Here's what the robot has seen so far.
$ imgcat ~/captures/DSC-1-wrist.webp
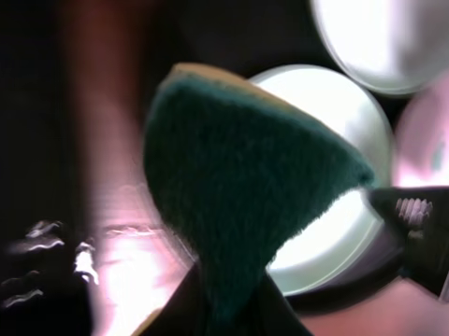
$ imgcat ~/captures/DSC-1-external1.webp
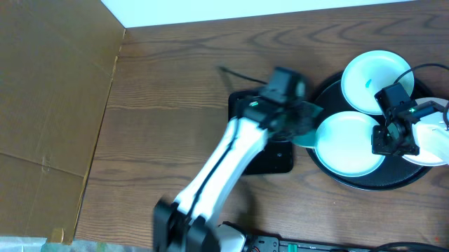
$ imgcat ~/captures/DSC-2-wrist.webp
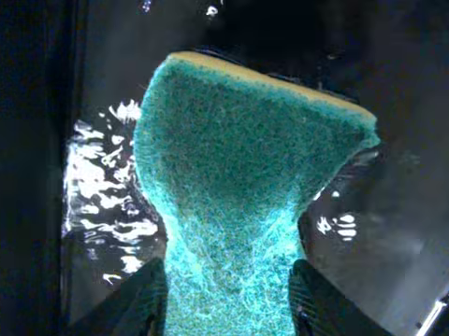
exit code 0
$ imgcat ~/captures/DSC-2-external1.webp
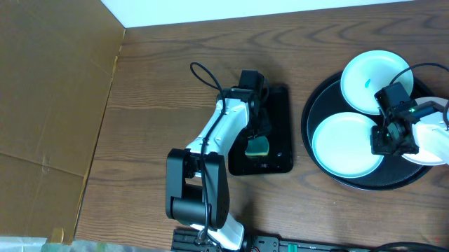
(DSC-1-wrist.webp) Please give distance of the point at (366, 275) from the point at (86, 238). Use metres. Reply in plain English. 0.269 m
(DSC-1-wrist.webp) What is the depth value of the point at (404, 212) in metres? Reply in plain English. That's 0.237 m.
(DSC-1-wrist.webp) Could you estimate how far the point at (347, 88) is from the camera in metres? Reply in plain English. Depth: 0.251 m.
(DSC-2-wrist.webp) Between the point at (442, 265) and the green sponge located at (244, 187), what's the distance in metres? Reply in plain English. Straight line: 0.100 m.
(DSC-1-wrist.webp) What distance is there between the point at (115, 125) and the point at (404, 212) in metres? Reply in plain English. Best guess: 0.227 m.
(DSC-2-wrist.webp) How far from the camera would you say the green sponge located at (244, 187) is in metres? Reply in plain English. Close to 0.091 m.
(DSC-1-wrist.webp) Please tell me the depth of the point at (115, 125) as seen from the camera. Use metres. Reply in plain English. Estimated at 0.203 m.
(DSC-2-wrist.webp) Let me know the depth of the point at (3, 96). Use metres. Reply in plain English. Its depth is about 0.089 m.
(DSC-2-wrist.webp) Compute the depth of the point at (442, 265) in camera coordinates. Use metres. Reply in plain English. Around 0.127 m.
